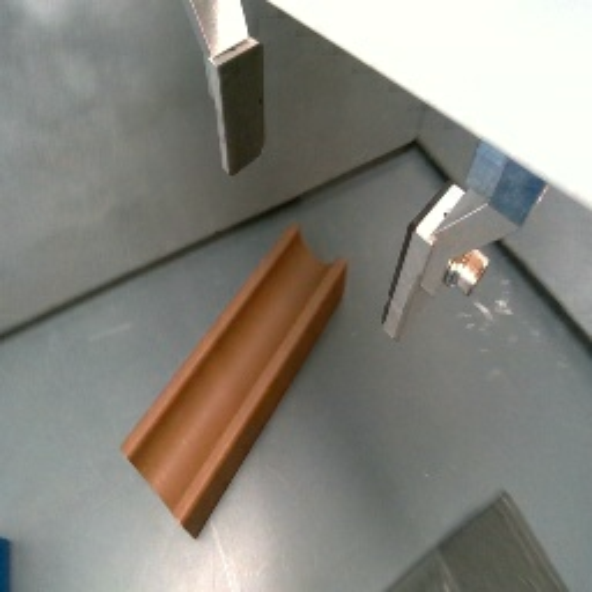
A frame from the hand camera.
The distance between the lens and the surface at column 142, row 535 is 19.3 centimeters.
Of the surface at column 320, row 107 and the surface at column 257, row 287, the one with the larger depth is the surface at column 320, row 107.
A string stretched from the surface at column 257, row 287 to the surface at column 225, row 435 would measure 7.5 centimeters.
distance from the surface at column 428, row 565 to the surface at column 149, row 255 is roughly 22.9 centimeters
A straight line from the surface at column 320, row 107 to the surface at column 269, row 193 would be 6.7 centimeters long.
